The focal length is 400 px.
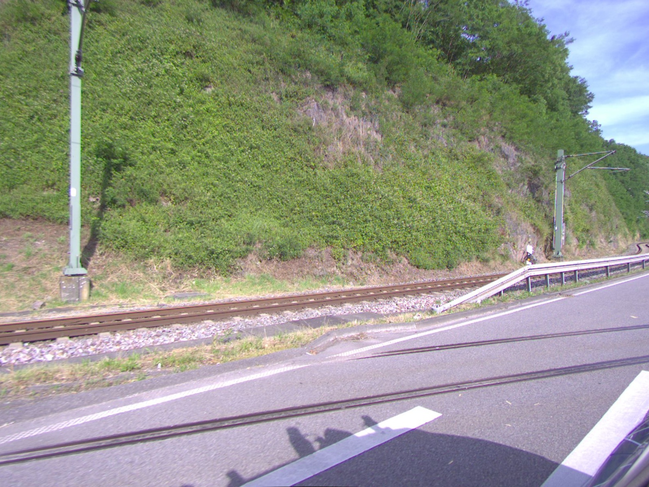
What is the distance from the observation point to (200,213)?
14888mm

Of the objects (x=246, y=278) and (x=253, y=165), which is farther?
(x=253, y=165)

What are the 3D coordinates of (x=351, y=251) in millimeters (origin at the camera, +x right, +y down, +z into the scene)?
(1075, 302, 16637)

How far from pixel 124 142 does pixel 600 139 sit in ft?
210

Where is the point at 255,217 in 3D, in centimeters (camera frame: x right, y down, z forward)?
(-269, -98, 1552)

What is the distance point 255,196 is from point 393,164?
10.0 meters

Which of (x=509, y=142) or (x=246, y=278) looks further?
(x=509, y=142)

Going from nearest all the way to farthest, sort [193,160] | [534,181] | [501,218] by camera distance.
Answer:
[193,160] < [501,218] < [534,181]

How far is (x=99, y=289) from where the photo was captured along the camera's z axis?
10.5 m

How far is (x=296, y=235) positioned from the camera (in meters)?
15.4

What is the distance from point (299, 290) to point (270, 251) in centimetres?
215

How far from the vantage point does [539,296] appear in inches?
419

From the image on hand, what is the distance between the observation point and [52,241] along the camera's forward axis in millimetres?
11443

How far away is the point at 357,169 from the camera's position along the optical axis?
2070 centimetres

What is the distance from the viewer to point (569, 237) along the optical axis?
31972 millimetres

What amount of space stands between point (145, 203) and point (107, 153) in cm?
237

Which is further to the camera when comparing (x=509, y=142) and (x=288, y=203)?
(x=509, y=142)

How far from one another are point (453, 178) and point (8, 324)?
76.7ft

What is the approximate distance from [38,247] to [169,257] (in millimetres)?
3450

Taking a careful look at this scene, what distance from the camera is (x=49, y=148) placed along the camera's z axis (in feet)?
46.5

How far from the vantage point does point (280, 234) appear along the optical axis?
15203 mm

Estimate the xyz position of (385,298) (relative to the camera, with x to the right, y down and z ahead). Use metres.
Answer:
(1.63, 1.41, 10.83)

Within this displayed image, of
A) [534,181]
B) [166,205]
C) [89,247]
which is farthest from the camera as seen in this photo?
[534,181]
